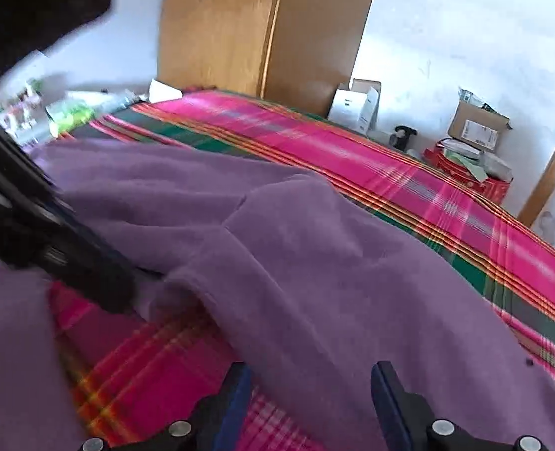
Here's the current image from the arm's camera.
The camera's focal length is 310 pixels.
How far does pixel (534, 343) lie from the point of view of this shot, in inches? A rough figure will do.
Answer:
6 inches.
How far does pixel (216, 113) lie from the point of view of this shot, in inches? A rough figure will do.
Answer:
17 inches.
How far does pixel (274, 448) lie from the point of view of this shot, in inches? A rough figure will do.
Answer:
4 inches.
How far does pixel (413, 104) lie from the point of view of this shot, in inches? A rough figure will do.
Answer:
46 inches.
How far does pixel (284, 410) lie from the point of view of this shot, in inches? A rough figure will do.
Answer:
5 inches.
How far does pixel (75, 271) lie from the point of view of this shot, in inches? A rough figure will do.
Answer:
3 inches.
